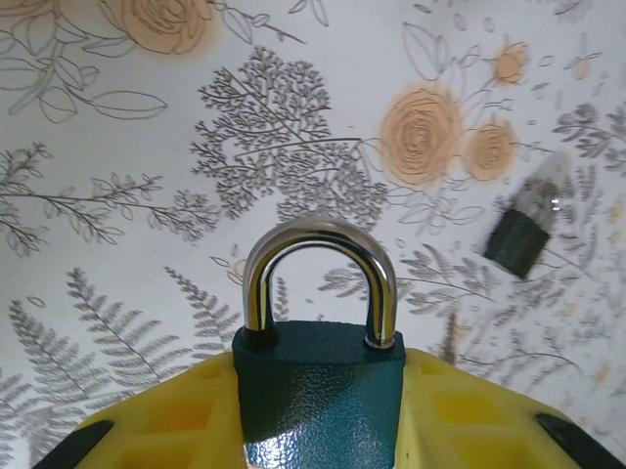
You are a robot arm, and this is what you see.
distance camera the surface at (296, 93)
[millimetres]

135mm

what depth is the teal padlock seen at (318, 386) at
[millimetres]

79mm

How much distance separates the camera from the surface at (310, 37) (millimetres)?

131mm

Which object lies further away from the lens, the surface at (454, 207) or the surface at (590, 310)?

the surface at (590, 310)

